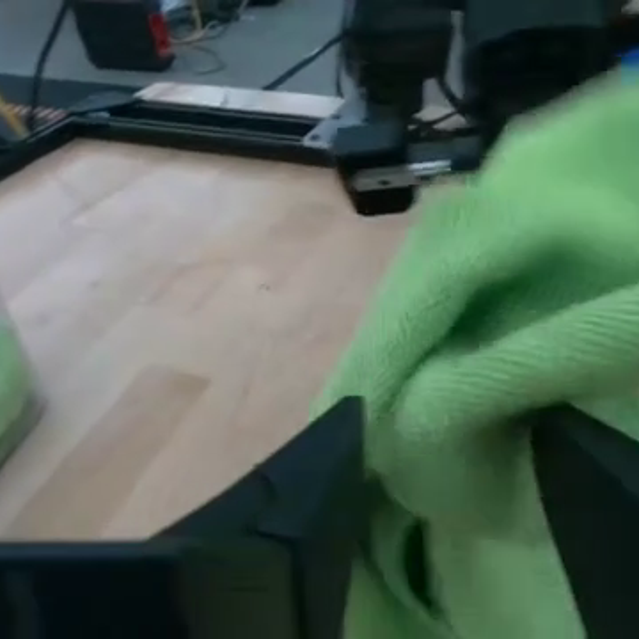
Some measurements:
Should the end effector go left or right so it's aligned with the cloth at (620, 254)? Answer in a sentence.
For alignment with the cloth at (620, 254), the direction of travel is right.
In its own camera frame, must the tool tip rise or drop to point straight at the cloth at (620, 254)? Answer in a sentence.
In the wrist camera frame, the gripper points at the cloth at (620, 254) by going up.
